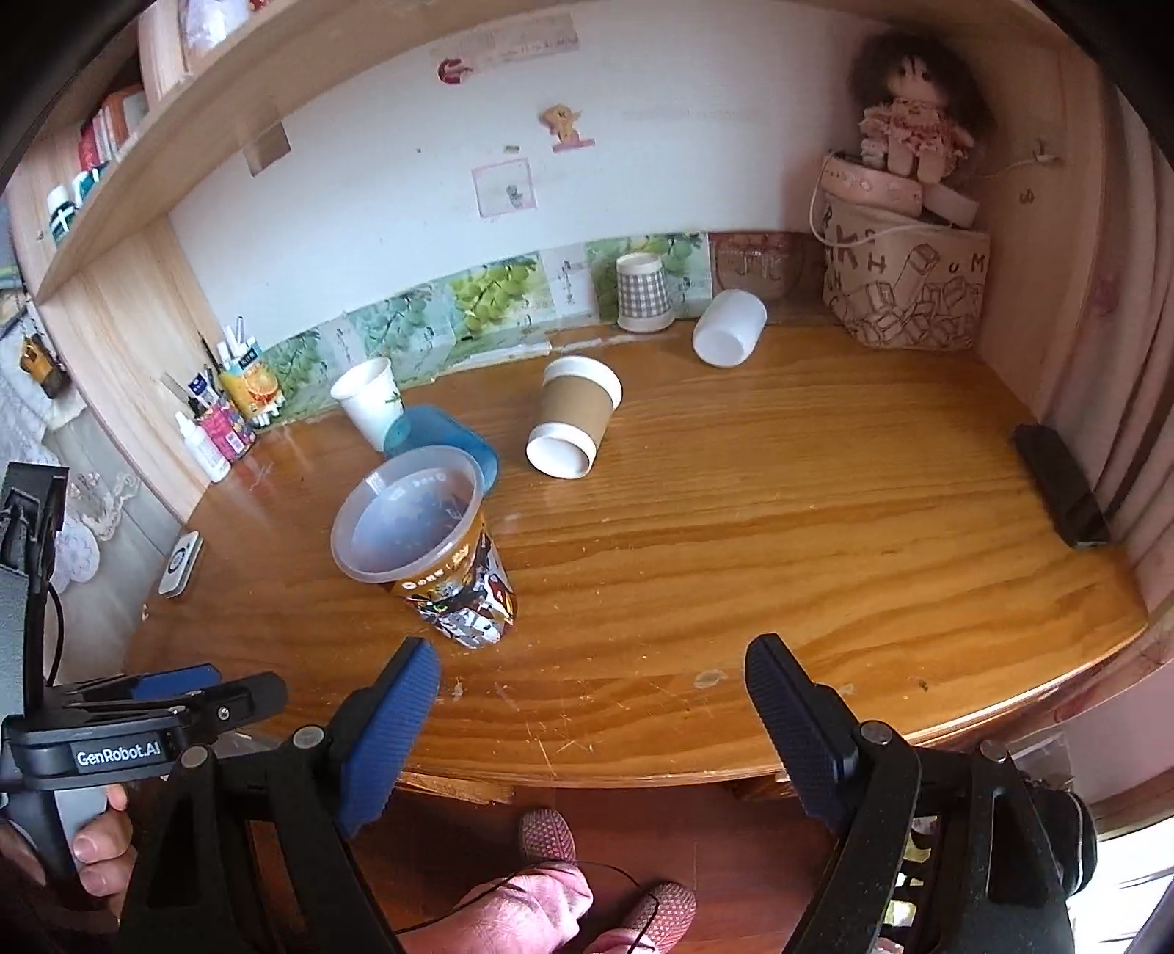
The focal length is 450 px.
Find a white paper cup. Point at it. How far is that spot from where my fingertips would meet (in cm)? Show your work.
Where the fingertips would meet: at (598, 643), depth ≈ 12.9 cm
White paper cup: at (580, 389), depth ≈ 34.7 cm
Ahead = object depth − fingertip depth = 34.7 − 12.9 = 21.8 cm
Right of the fingertips ≈ -1.2 cm
Down from the fingertips ≈ -13.9 cm
Distance = √(ahead² + right² + down²) = √(21.8² + (-1.2)² + (-13.9)²) = 25.9 cm
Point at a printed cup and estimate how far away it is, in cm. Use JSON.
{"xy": [409, 531], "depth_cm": 25.5}
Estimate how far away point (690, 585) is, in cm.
28.5
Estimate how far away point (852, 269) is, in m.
0.390
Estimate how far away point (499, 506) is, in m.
0.363
